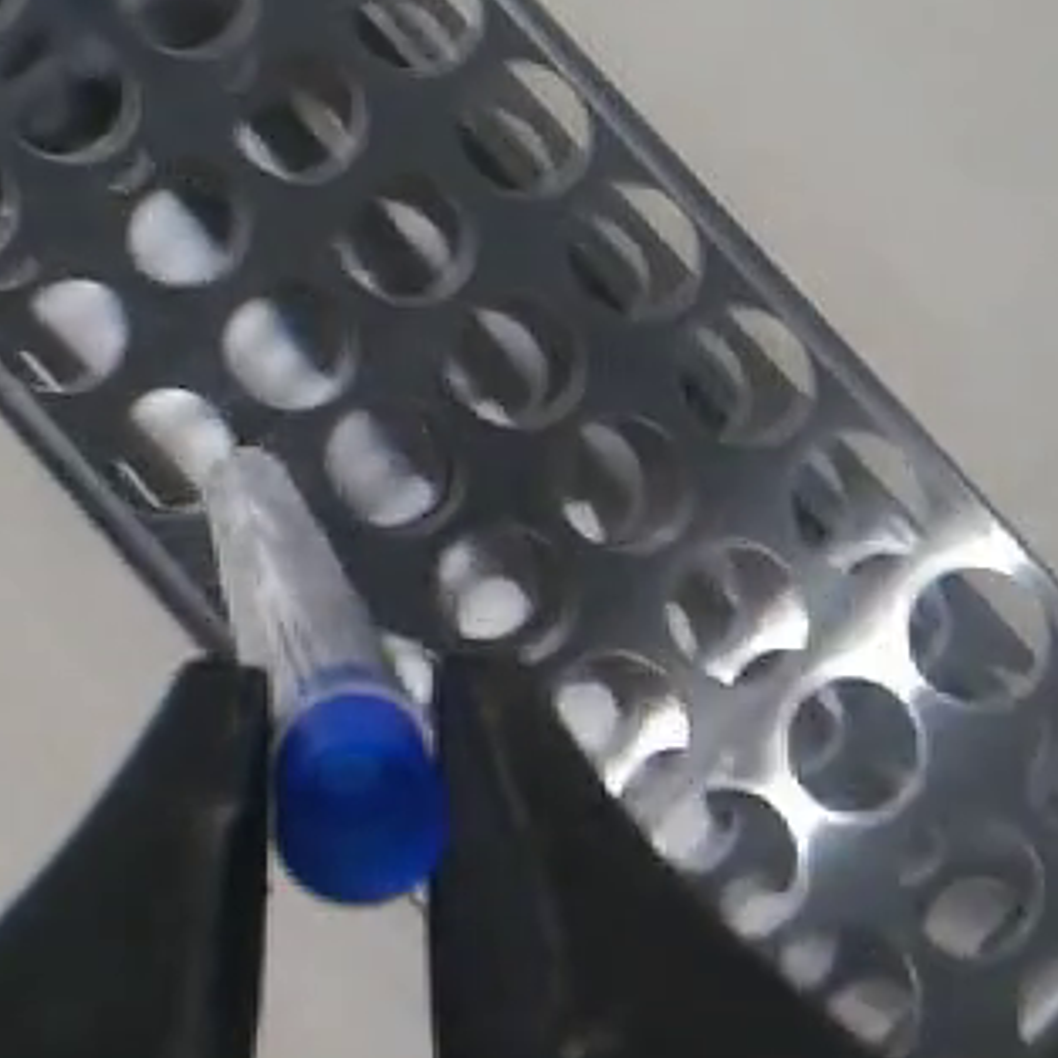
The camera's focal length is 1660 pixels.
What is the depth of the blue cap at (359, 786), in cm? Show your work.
Physical size: about 1.5 cm
Opposite edges: (359, 691), (359, 904)
Size in pixels = 904 - 691 = 213 px
Distance = focal length * physical size / size in pixels = 1660 * 1.5 / 213 = 11.7 cm
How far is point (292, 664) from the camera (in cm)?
13.5
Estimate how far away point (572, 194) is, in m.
0.267
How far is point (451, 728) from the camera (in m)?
0.105
